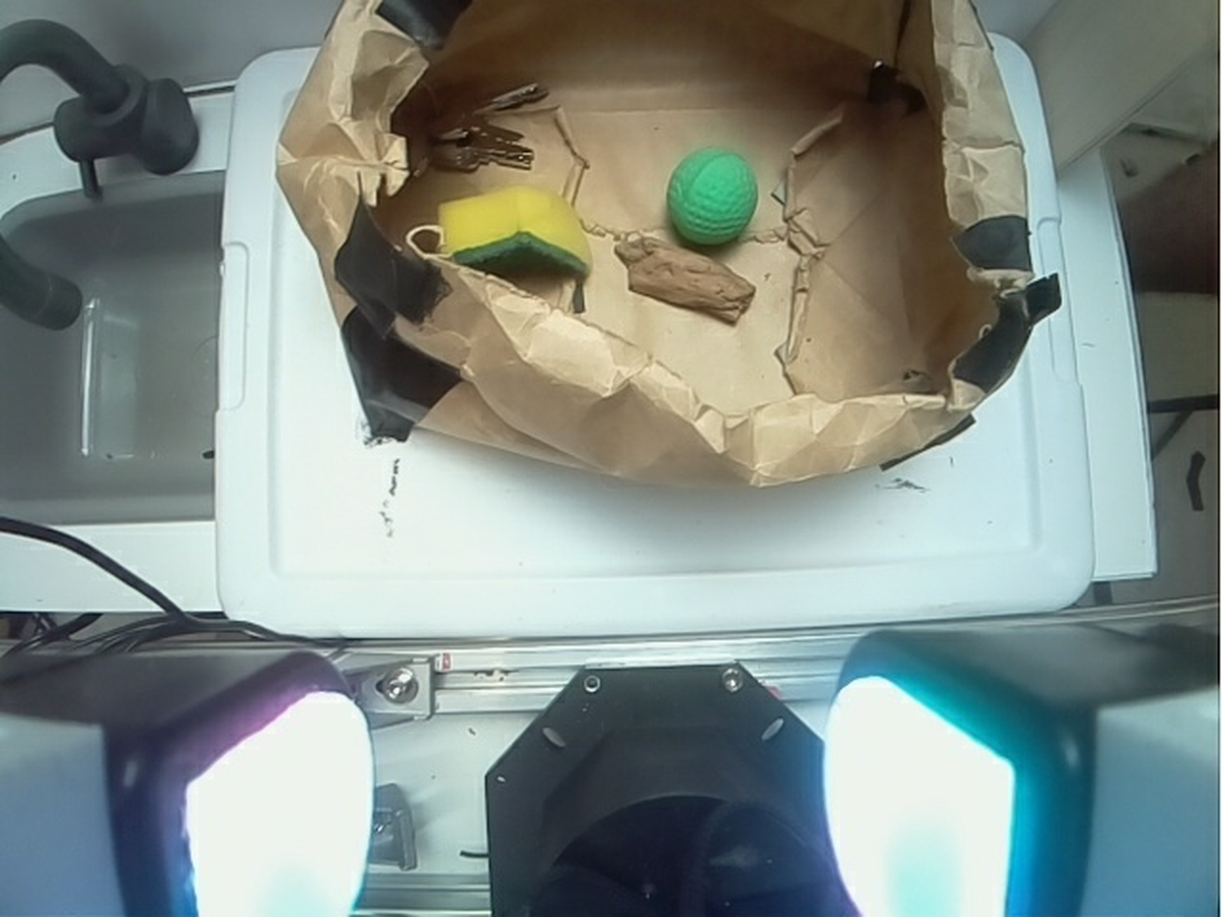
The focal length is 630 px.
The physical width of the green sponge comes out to 0.036 meters.
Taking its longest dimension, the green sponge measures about 0.066 meters.
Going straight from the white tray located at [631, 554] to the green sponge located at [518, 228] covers 0.151 meters.
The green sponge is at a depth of 0.261 meters.
